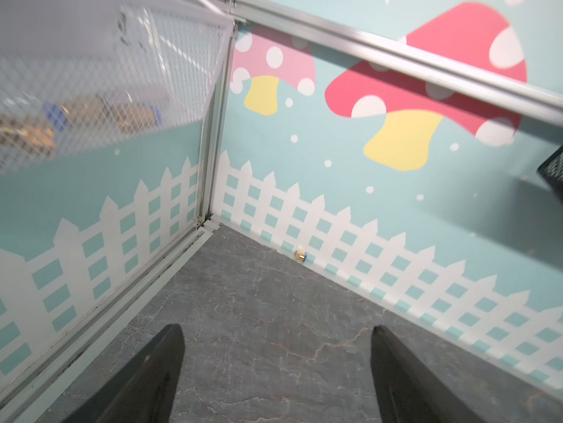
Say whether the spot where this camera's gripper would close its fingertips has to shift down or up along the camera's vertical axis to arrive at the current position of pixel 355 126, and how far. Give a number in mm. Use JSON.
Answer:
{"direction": "up", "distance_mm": 189}

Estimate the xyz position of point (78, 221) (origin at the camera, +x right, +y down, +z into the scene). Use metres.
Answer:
(-0.275, 0.013, 0.310)

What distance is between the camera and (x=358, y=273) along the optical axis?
568 mm

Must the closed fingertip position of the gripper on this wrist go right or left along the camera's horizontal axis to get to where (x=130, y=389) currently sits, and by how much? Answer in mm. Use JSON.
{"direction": "left", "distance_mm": 39}

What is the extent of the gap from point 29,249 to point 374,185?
1.697 feet

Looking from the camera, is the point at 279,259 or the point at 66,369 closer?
the point at 66,369

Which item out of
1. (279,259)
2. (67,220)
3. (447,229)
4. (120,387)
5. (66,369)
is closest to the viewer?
(120,387)

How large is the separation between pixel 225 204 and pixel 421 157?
428mm

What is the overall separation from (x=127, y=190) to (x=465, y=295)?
2.218 ft

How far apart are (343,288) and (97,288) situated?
472mm

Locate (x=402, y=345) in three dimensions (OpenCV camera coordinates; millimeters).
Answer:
(40, 42, 82)

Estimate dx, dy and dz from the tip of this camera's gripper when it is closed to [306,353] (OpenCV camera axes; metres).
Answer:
(0.044, 0.176, 0.310)

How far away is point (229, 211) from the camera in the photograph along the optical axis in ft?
1.964

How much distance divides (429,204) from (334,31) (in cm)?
32.3

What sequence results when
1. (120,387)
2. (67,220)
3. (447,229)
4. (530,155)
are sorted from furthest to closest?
(447,229) → (530,155) → (67,220) → (120,387)

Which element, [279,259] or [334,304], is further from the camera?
[279,259]

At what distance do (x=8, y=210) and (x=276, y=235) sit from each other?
0.451m

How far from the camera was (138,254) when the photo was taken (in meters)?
0.451

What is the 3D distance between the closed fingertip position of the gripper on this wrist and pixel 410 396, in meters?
0.048

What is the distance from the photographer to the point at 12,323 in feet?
0.922

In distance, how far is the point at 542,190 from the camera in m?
0.382

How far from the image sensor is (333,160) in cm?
46.0

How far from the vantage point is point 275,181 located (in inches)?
20.49

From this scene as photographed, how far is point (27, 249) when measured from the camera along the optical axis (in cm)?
26.4

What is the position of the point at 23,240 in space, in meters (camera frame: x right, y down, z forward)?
(-0.291, 0.030, 0.256)

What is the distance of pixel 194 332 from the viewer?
1.240 feet

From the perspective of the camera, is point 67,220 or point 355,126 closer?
point 67,220
